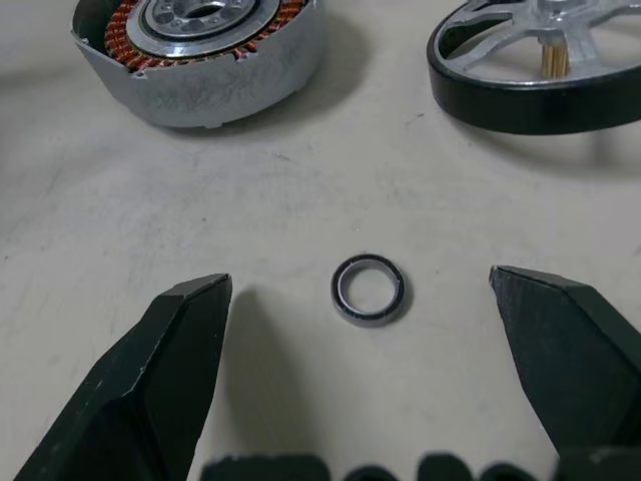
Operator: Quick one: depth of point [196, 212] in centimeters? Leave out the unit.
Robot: 13.1
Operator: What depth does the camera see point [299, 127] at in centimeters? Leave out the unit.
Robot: 14.7
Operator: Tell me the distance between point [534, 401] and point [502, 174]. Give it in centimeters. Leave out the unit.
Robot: 7.1
